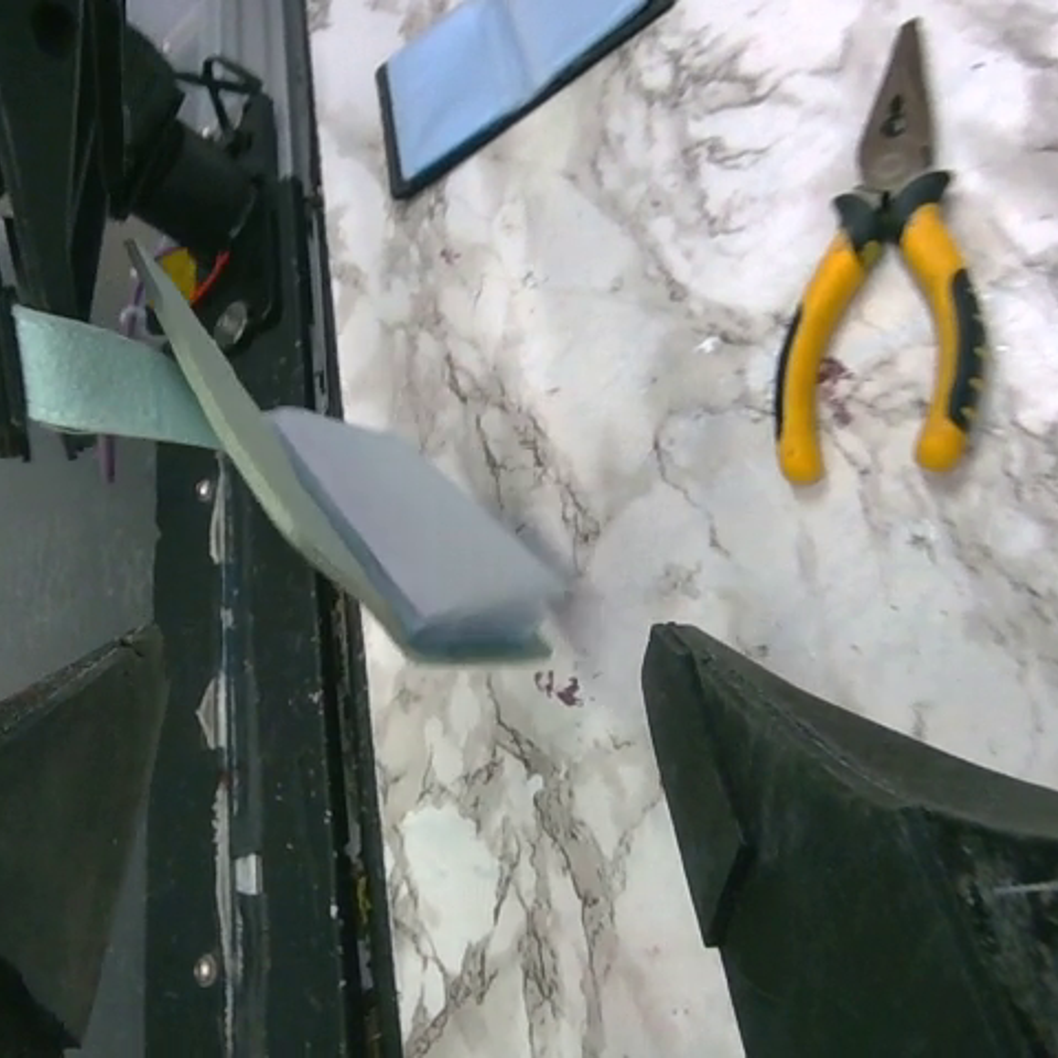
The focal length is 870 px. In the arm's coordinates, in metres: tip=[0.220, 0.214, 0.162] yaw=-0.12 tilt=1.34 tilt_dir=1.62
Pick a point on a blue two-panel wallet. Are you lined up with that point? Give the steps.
Blue two-panel wallet: at (492, 56)
Where the gripper would land if it went straight down: (730, 759)
Offset right in the picture ≈ -0.063 m
Offset up in the picture ≈ 0.345 m
Picture right, in the arm's axes = (cos(yaw), sin(yaw)) = (cos(-0.12), sin(-0.12)) = (0.993, -0.120)
Picture up, in the arm's axes = (-sin(yaw), cos(yaw)) = (0.120, 0.993)
Move = offset right * picture right + offset up * picture up = -0.063 * (0.993, -0.120) + 0.345 * (0.120, 0.993) = (-0.021, 0.350) m
Goal = tip + move = (0.220, 0.214) + (-0.021, 0.350) = (0.199, 0.564) m
Distance to move = sqrt((-0.021)^2 + 0.350^2) = 0.351 m
Lined up (within 0.02 m)? 0.351 >= 0.02, so no
